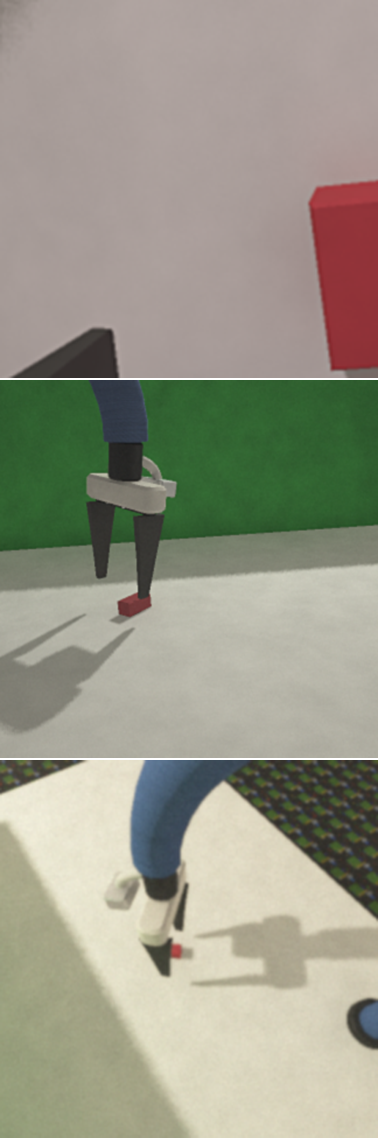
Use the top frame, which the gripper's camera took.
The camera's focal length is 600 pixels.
Question: Tell me the distance between the camera and the block at (363, 274). In centimeters, please. Just the number.
Answer: 15.1

Question: Range to the point at (158, 312) in centimeters? Just the number.
Answer: 19.8

Question: For the log: distance between the point at (158, 312) and the block at (363, 274) in centimeters? Just the number.
Answer: 7.5

Question: Measure the straight-line distance from the point at (2, 288) to the point at (30, 245). In centimeters, please. Just the number.
Answer: 2.3

